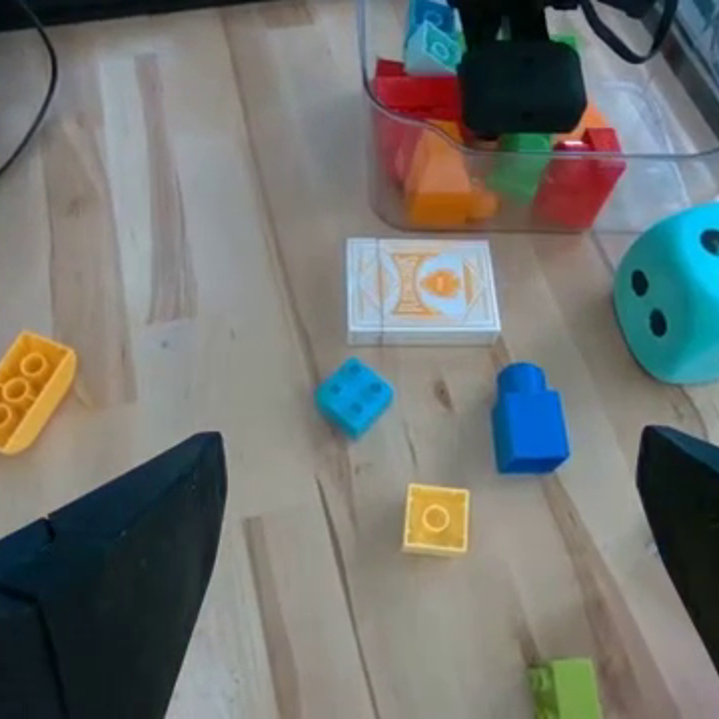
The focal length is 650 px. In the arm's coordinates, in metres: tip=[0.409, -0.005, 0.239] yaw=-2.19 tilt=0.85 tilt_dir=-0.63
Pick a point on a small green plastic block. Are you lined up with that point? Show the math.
Small green plastic block: at (564, 688)
Spot straight below the gripper: (396, 624)
Gap right in the picture ≈ 0.075 m
Gap up in the picture ≈ -0.029 m
Picture right, in the arm's axes = (cos(yaw), sin(yaw)) = (cos(-2.19), sin(-2.19)) = (-0.580, -0.814)
Picture up, in the arm's axes = (-sin(yaw), cos(yaw)) = (0.814, -0.580)
Move = gap right * picture right + gap up * picture up = 0.075 * (-0.580, -0.814) + (-0.029) * (0.814, -0.580) = (-0.067, -0.044) m
Goal = tip + move = (0.409, -0.005) + (-0.067, -0.044) = (0.342, -0.049) m
Length of the move = sqrt((-0.067)^2 + (-0.044)^2) = 0.080 m
Lined up (within 0.02 m)? 0.080 >= 0.02, so no
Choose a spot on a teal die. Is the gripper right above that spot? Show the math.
Teal die: at (716, 272)
Spot straight below the gripper: (396, 624)
Gap right in the picture ≈ 0.165 m
Gap up in the picture ≈ 0.166 m
Picture right, in the arm's axes = (cos(yaw), sin(yaw)) = (cos(-2.19), sin(-2.19)) = (-0.580, -0.814)
Picture up, in the arm's axes = (-sin(yaw), cos(yaw)) = (0.814, -0.580)
Move = gap right * picture right + gap up * picture up = 0.165 * (-0.580, -0.814) + 0.166 * (0.814, -0.580) = (0.039, -0.231) m
Goal = tip + move = (0.409, -0.005) + (0.039, -0.231) = (0.448, -0.236) m
Length of the move = sqrt(0.039^2 + (-0.231)^2) = 0.234 m
Lined up (within 0.02 m)? 0.234 >= 0.02, so no
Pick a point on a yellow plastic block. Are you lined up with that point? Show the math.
Yellow plastic block: at (4, 418)
Spot straight below the gripper: (396, 624)
Gap right in the picture ≈ -0.212 m
Gap up in the picture ≈ 0.097 m
Picture right, in the arm's axes = (cos(yaw), sin(yaw)) = (cos(-2.19), sin(-2.19)) = (-0.580, -0.814)
Picture up, in the arm's axes = (-sin(yaw), cos(yaw)) = (0.814, -0.580)
Move = gap right * picture right + gap up * picture up = -0.212 * (-0.580, -0.814) + 0.097 * (0.814, -0.580) = (0.202, 0.116) m
Goal = tip + move = (0.409, -0.005) + (0.202, 0.116) = (0.611, 0.111) m
Length of the move = sqrt(0.202^2 + 0.116^2) = 0.233 m
Lined up (within 0.02 m)? 0.233 >= 0.02, so no
